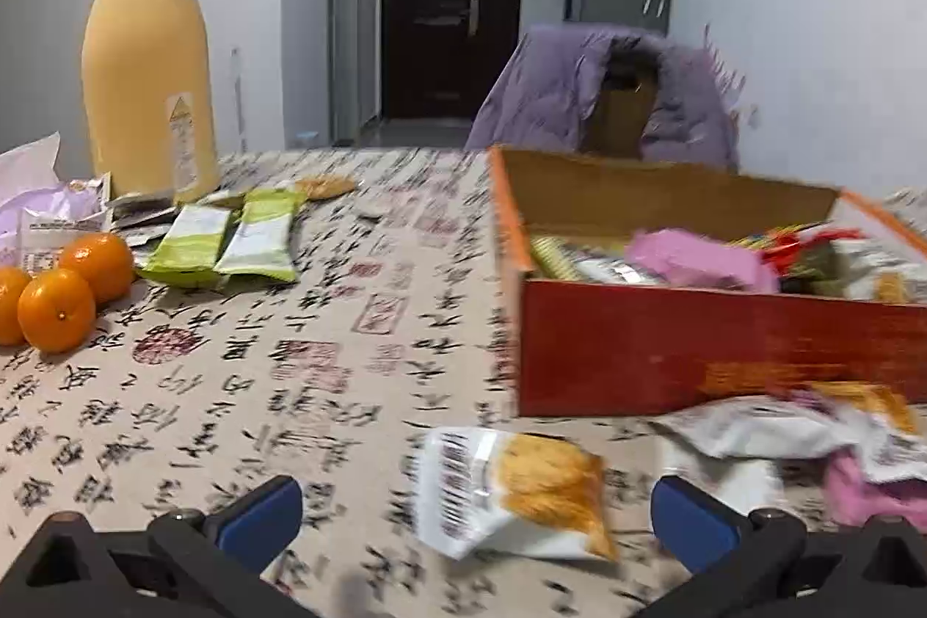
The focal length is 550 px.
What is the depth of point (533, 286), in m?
0.209
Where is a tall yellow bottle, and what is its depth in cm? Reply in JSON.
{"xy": [146, 57], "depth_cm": 38.8}
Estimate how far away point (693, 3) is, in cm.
216.0
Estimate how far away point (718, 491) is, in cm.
19.4
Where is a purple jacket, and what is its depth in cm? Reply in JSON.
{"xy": [542, 100], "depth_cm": 111.0}
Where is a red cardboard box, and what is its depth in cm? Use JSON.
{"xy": [591, 349], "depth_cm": 22.7}
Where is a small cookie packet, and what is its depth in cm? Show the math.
Position in the image: (521, 494)
Edge pixels: (416, 493), (602, 494)
Apparent size = √((602 - 416)² + (494 - 493)²) = 186 px
True size ≈ 6.6 cm
Distance from the camera = focal length · true size / apparent size = 550 · 6.6 / 186 = 19.5 cm
